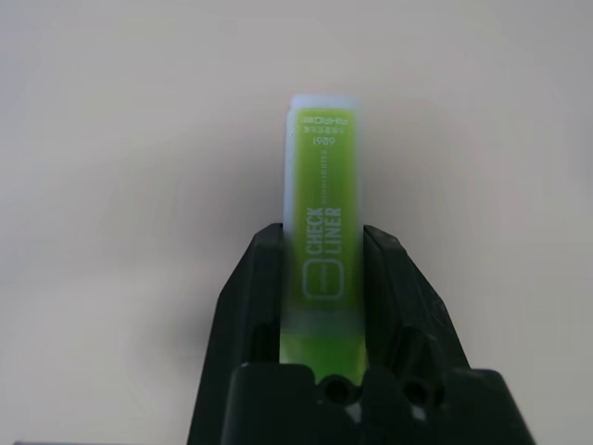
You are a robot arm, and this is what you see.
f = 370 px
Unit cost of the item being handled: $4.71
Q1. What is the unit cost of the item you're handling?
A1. The unit cost is $4.71.

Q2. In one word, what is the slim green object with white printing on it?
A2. Highlighter

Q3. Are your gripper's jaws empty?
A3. No, they're holding something.

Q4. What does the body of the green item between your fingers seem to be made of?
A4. It seems to be made of plastic.

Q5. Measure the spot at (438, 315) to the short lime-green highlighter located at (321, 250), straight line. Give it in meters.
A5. About 0.034m

